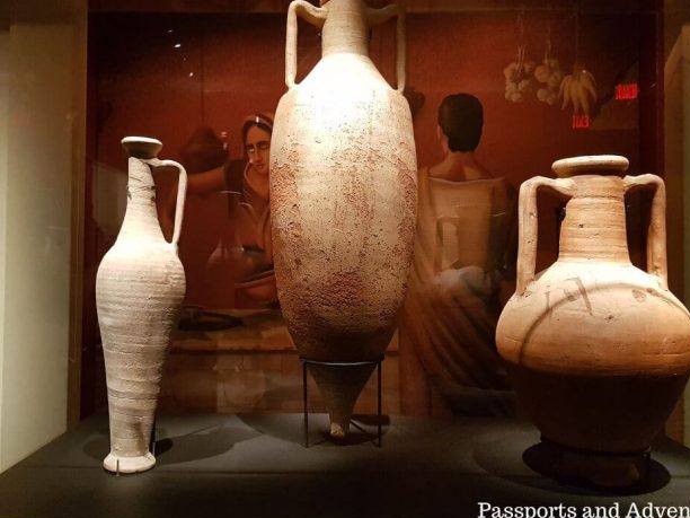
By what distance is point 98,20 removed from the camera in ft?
5.38

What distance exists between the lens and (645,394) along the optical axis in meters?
1.20

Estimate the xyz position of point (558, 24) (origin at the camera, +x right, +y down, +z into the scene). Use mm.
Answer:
(565, -620, 1626)

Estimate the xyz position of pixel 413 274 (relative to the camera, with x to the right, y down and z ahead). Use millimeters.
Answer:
(192, 44, 1744)

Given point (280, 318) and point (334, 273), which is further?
point (280, 318)

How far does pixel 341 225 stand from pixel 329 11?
0.56m

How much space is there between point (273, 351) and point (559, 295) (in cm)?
84

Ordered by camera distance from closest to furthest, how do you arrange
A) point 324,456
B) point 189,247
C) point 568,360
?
point 568,360 → point 324,456 → point 189,247

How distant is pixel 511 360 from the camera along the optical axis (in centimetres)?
131

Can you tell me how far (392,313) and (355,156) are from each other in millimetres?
378

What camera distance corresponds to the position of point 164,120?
5.67 ft

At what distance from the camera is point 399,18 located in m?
1.57

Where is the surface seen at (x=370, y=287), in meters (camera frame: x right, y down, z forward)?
(0.06, 0.06, 1.40)

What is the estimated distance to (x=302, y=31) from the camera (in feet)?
5.52

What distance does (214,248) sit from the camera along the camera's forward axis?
173 centimetres

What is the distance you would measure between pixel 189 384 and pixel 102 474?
1.53 ft

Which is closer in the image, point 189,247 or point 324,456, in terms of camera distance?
point 324,456

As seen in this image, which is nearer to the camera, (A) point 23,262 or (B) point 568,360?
(B) point 568,360

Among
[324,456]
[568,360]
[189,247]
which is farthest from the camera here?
[189,247]

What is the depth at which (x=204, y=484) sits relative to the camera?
127 centimetres

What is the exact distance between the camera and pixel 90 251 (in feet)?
5.50

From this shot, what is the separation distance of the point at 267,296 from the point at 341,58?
0.69 meters

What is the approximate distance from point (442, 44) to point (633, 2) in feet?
1.56
